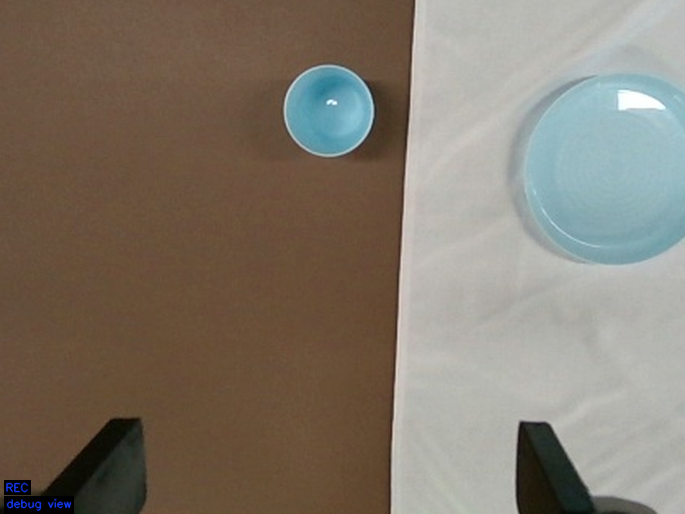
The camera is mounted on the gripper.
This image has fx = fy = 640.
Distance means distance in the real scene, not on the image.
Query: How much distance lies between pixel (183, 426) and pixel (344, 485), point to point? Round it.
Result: 19 cm
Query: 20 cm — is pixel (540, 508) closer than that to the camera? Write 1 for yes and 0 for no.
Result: 1
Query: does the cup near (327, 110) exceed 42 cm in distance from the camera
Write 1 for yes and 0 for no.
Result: 1
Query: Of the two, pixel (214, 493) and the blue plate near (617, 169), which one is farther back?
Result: Pixel (214, 493)
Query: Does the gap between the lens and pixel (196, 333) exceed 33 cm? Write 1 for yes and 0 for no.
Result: 1
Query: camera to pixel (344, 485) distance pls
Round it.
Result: 71 cm
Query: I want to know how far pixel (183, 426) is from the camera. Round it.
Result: 70 cm
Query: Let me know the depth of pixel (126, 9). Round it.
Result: 61 cm
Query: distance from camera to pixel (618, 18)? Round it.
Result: 57 cm
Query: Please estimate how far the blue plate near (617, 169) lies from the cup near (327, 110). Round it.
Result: 29 cm
